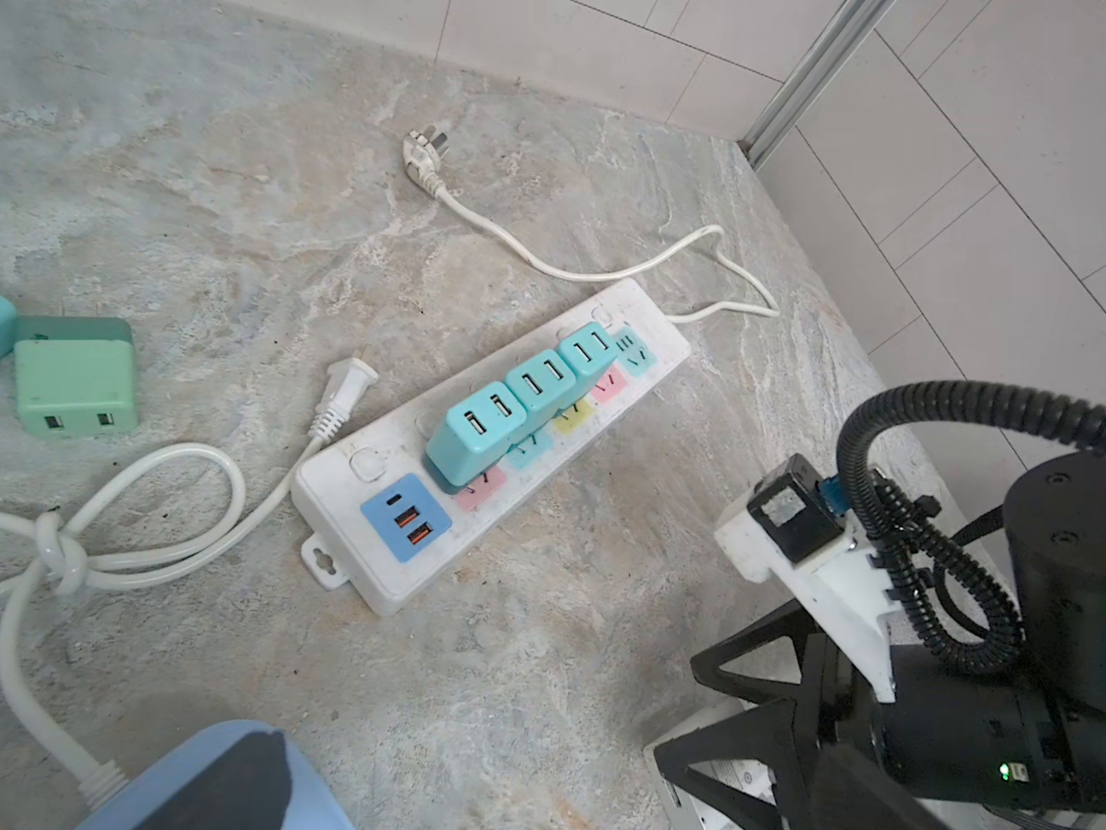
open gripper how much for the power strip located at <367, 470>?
7.8 cm
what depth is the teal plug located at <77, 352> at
25.0 cm
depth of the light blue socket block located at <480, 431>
26.9 cm
